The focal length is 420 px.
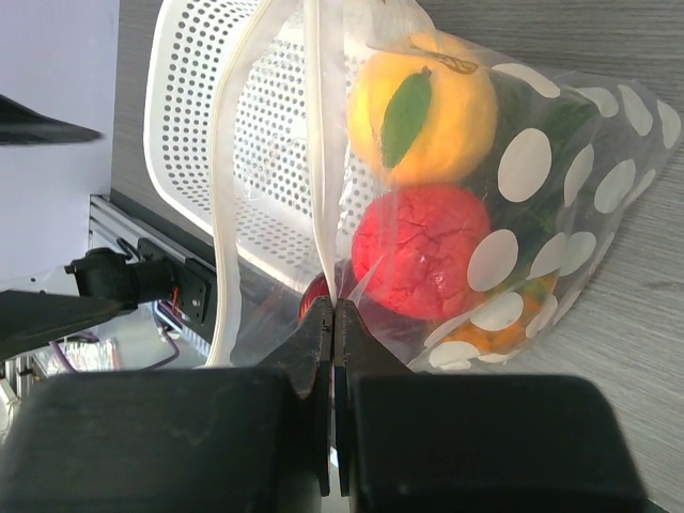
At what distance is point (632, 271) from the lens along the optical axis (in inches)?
11.20

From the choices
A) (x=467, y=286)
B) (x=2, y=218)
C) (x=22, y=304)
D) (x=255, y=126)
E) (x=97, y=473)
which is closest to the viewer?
(x=97, y=473)

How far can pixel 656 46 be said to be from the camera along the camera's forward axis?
0.262m

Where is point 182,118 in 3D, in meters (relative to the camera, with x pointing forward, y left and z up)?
(0.508, 0.197, 0.169)

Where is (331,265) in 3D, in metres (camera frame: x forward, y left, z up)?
(0.141, 0.004, -0.003)

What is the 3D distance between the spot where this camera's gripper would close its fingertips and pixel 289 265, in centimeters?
24.8

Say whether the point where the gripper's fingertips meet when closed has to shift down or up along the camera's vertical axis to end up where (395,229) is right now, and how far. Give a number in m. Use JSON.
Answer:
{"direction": "up", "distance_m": 0.030}

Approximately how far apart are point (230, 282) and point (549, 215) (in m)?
0.175

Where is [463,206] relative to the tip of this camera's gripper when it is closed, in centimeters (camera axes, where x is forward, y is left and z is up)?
(4.3, -5.8, 4.1)

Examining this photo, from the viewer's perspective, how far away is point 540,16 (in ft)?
0.986

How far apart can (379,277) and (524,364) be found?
21.5cm

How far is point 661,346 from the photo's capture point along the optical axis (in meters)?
0.280

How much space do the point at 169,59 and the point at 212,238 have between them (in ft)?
0.753

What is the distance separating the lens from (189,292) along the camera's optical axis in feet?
2.021

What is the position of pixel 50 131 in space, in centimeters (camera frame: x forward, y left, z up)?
(17.7, 12.5, 5.3)

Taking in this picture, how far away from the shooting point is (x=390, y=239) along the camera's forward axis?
185 millimetres

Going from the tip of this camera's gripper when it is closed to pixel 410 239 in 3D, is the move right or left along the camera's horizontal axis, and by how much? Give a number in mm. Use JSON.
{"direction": "right", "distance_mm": 33}

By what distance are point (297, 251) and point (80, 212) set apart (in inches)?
24.34

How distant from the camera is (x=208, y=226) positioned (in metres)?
0.435

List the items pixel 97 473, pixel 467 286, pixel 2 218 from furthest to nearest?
1. pixel 2 218
2. pixel 467 286
3. pixel 97 473

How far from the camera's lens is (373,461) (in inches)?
1.26

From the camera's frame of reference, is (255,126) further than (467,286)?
Yes

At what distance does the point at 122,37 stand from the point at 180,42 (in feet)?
0.957

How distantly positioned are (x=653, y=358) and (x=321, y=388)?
0.304 metres

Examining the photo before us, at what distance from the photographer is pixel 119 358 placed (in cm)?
78.8

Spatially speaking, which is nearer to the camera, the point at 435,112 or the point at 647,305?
the point at 435,112

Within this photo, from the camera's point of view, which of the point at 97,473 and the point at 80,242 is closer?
the point at 97,473
